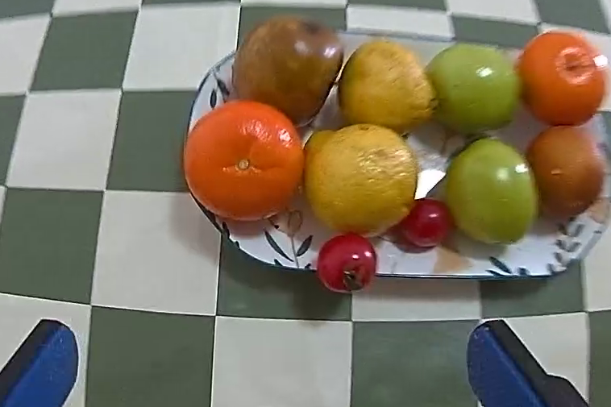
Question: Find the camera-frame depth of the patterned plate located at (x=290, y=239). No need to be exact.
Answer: 29 centimetres.

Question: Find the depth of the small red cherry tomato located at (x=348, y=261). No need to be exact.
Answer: 24 centimetres.

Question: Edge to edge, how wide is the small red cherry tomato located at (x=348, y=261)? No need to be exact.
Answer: 3 centimetres.

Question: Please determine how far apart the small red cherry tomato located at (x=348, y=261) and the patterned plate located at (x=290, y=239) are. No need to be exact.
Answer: 5 centimetres.

